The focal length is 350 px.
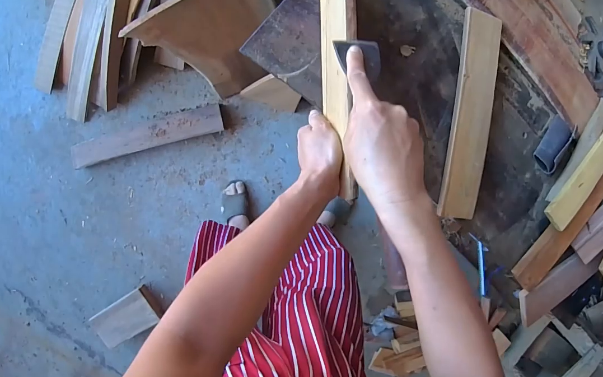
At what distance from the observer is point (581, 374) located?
3.066 ft

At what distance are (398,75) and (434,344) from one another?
344 mm

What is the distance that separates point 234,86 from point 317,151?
30.36 inches

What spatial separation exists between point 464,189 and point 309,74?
0.272m

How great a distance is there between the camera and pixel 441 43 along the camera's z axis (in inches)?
17.34

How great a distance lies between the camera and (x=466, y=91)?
0.432 m

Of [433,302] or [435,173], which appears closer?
[433,302]

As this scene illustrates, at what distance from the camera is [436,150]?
0.466m

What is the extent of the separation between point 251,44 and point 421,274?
33.5 cm

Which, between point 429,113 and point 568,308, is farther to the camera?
point 568,308

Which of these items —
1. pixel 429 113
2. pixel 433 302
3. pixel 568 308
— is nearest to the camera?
pixel 433 302

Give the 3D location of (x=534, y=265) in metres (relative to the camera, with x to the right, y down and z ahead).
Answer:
(0.409, 0.126, 0.497)

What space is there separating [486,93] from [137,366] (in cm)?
51.7

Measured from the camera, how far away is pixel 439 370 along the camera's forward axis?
0.274 m

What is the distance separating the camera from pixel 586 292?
560 mm

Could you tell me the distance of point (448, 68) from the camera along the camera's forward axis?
44.9 centimetres

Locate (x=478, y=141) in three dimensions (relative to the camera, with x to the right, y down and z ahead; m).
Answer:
(0.251, -0.076, 0.449)

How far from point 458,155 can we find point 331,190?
206mm

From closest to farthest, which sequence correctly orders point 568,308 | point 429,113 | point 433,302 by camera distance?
point 433,302, point 429,113, point 568,308

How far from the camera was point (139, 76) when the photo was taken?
3.338ft

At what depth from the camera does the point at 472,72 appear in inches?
16.86

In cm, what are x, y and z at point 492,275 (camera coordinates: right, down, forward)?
(82.6, 36.2, 129.3)

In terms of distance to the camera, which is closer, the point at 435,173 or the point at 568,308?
the point at 435,173
